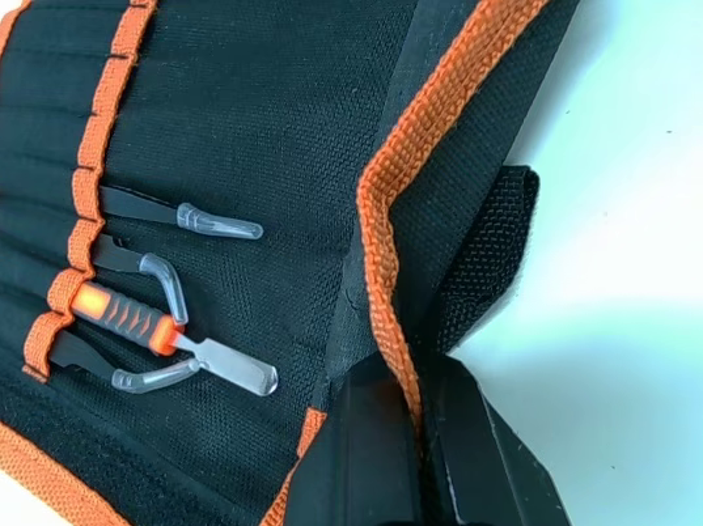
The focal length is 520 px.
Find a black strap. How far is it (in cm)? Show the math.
Position in the image: (494, 255)
Opposite edges: (461, 248), (515, 276)
Size in the image = sqrt((515 - 461)^2 + (276 - 248)^2) = 61 px
Real size ≈ 1.1 cm
Distance = focal length * real size / size in the image = 520 * 1.1 / 61 = 9.4 cm
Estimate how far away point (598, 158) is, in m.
0.093
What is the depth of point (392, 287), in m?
0.086
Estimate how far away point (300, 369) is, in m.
0.113
